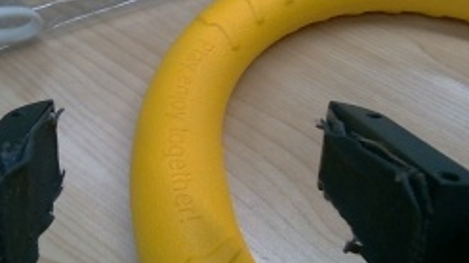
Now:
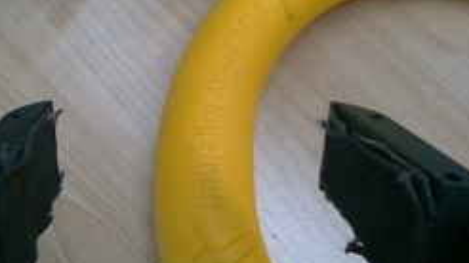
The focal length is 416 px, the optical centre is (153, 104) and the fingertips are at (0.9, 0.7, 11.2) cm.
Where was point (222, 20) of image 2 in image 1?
[174, 58]
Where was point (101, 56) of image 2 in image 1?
[70, 118]
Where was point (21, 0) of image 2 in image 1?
out of view
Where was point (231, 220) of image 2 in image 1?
[210, 230]
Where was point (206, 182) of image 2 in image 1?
[180, 197]
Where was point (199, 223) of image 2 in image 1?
[179, 237]
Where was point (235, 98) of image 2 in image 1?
[196, 120]
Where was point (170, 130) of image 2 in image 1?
[140, 158]
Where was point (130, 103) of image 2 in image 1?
[102, 155]
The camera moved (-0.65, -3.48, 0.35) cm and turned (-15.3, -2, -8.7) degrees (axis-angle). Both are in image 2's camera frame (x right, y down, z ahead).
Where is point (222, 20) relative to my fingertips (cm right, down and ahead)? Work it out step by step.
In image 1: (174, 58)
Lens distortion: small
Corrected for the turn = (174, 58) rotated by (15.3, 2, 8.7) degrees = (207, -55)
Parallax in y = -55 − 20 = -75 px
Pixels from centre = -55 − 104 = -159 px
Depth = (focal length × move down − pixels from centre × move ahead) / parallax = (416 × (-3.48) − (-159) × 0.35) / (-75) = (-1447.68 − (-55.65)) / (-75) = -1392.03 / (-75) = 18.6 cm
Right of the camera = (x − centre x) × depth / focal length = (222 − 153) × 18.6 / 416 = 3.1 cm
Down from the camera = (y − centre y) × depth / focal length = (20 − 104) × 18.6 / 416 = -3.8 cm
Offset = (right, down, depth) − fingertips = (3.1, -3.8, 18.6) − (0.9, 0.7, 11.2) = (2.2, -4.5, 7.4) cm
Between the fingers? no
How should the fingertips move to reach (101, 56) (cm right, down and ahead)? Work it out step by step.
In image 1: (70, 118)
Lens distortion: small
Corrected for the turn = (70, 118) rotated by (15.3, 2, 8.7) degrees = (90, -6)
Parallax in y = -6 − 56 = -62 px
Pixels from centre = -6 − 104 = -110 px
Depth = (focal length × move down − pixels from centre × move ahead) / parallax = (416 × (-3.48) − (-110) × 0.35) / (-62) = (-1447.68 − (-38.5)) / (-62) = -1409.18 / (-62) = 22.7 cm
Right of the camera = (x − centre x) × depth / focal length = (101 − 153) × 22.7 / 416 = -2.8 cm
Down from the camera = (y − centre y) × depth / focal length = (56 − 104) × 22.7 / 416 = -2.6 cm
Offset = (right, down, depth) − fingertips = (-2.8, -2.6, 22.7) − (0.9, 0.7, 11.2) = (-3.7, -3.3, 11.5) cm
Between the fingers? no
